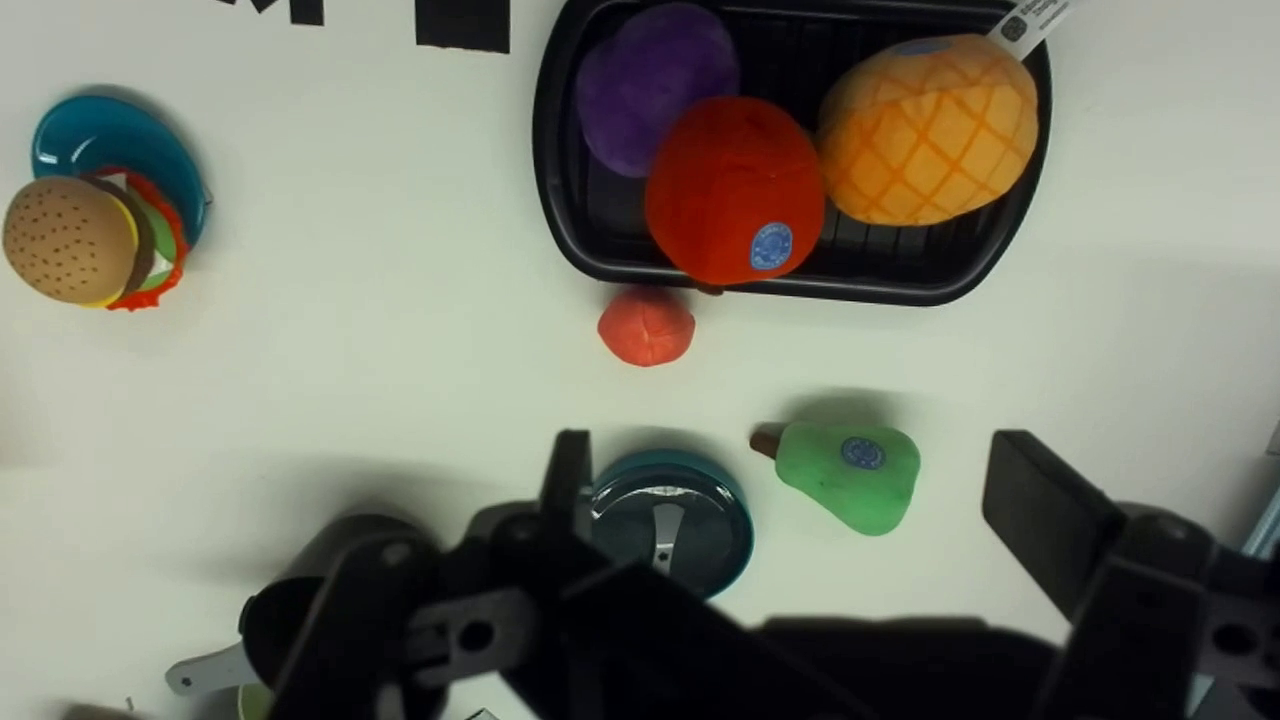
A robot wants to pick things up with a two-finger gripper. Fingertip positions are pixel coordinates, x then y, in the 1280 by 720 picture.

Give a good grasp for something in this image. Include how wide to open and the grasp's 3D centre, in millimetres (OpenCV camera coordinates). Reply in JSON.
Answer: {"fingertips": [[825, 525], [891, 407]], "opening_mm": 89, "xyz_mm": [130, 65, 443]}

